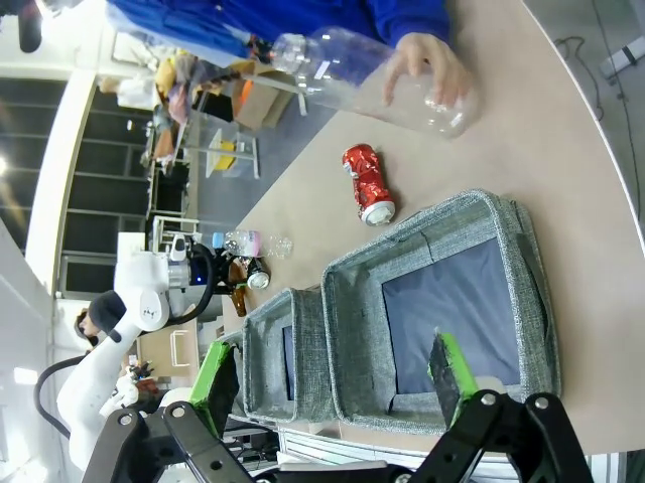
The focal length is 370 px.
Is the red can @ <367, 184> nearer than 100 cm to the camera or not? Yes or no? yes
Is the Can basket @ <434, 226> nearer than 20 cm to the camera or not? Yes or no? no
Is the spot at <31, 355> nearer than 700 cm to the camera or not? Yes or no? yes
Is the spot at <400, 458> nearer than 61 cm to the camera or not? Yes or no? yes
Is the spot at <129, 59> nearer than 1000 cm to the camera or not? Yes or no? yes
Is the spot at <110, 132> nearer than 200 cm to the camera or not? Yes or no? no
